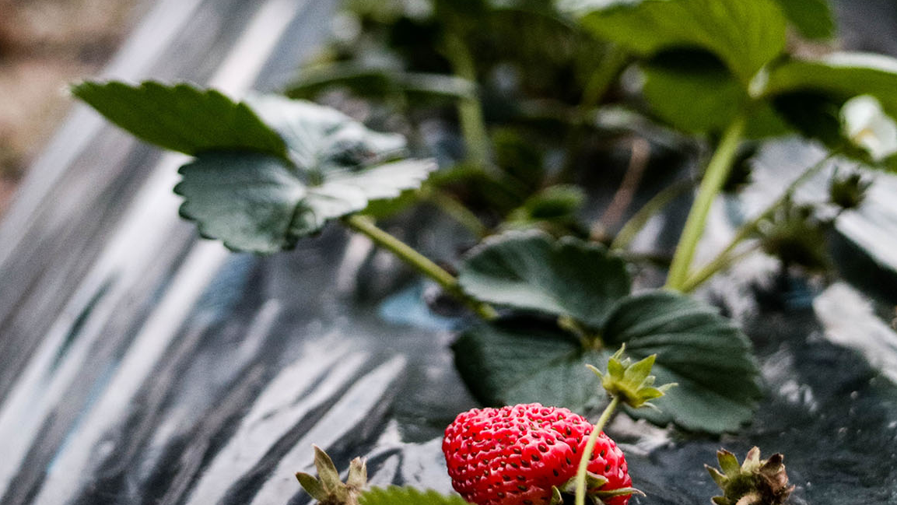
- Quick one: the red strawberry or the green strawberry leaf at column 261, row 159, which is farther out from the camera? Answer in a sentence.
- As for the green strawberry leaf at column 261, row 159 and the red strawberry, the farther away is the green strawberry leaf.
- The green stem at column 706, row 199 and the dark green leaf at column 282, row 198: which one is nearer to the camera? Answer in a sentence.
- Between the dark green leaf at column 282, row 198 and the green stem at column 706, row 199, the nearer to the camera turns out to be the dark green leaf.
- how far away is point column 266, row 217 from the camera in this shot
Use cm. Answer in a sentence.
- From the viewpoint of this photo, point column 266, row 217 is 26.1 centimeters away.
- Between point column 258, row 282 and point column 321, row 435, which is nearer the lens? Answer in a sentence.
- Comparing point column 321, row 435 and point column 258, row 282, the smaller distance from the camera belongs to point column 321, row 435.
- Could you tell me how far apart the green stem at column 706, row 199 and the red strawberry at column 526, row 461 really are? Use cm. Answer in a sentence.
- distance from the green stem at column 706, row 199 to the red strawberry at column 526, row 461 is roughly 11.3 centimeters
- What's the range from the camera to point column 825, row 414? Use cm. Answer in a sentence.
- Along the camera's viewing axis, point column 825, row 414 is 28.4 centimeters out.
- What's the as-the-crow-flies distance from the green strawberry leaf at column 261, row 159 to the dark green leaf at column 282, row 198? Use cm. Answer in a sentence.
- The green strawberry leaf at column 261, row 159 and the dark green leaf at column 282, row 198 are 1.5 centimeters apart.
